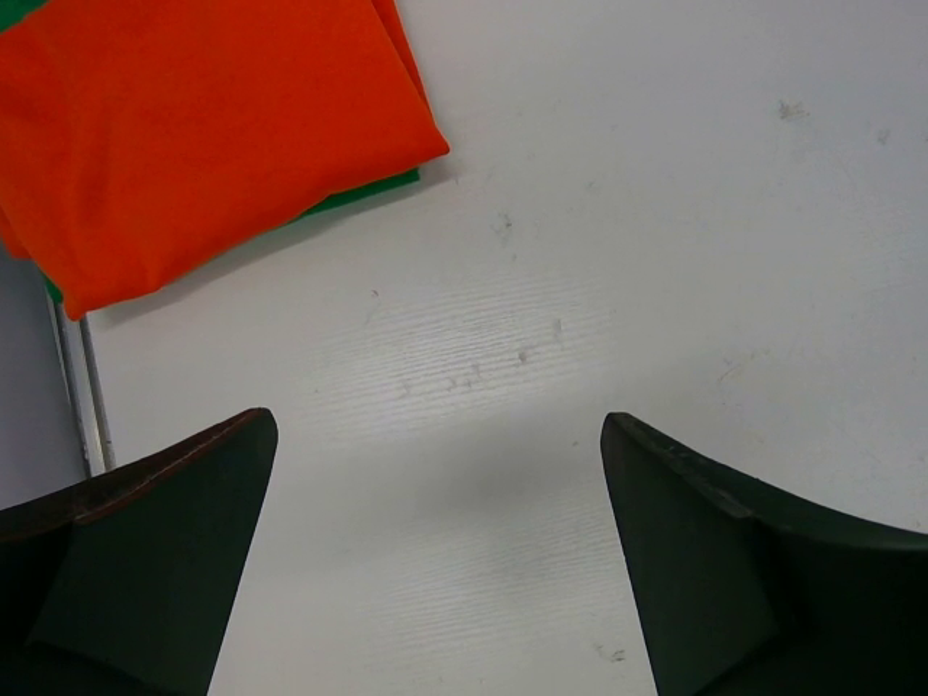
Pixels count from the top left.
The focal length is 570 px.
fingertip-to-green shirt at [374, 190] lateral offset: left 4.9 cm
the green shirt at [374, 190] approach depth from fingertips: 22.8 cm
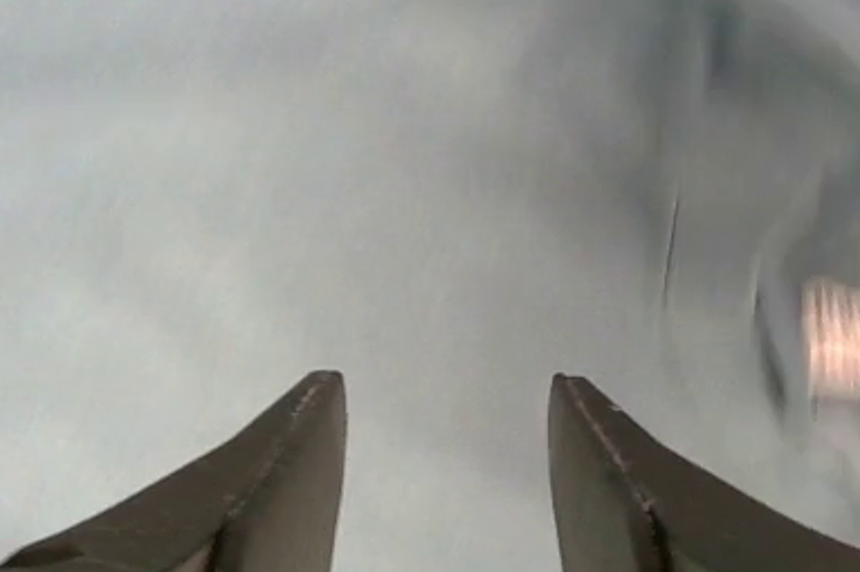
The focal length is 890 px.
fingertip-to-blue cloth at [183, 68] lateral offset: left 6.6 cm
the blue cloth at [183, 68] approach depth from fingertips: 9.9 cm
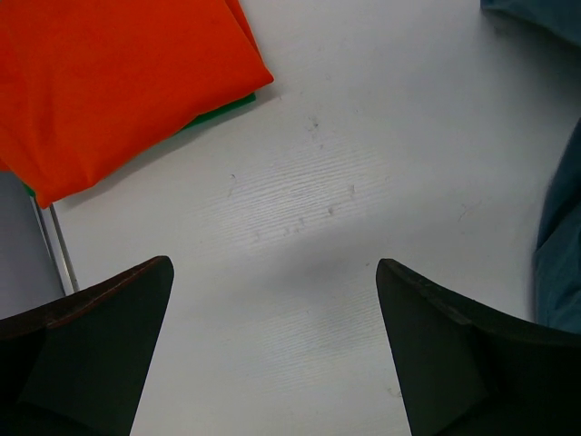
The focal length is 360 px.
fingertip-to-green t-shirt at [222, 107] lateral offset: left 5.8 cm
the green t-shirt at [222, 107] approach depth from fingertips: 22.2 cm
